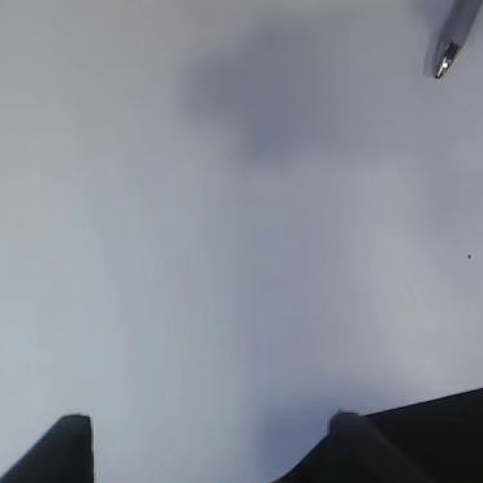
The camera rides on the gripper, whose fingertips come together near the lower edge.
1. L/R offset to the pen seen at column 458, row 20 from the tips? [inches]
4.8 inches right, more or less.
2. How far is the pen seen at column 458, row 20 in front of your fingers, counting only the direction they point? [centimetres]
Still 23.9 centimetres.
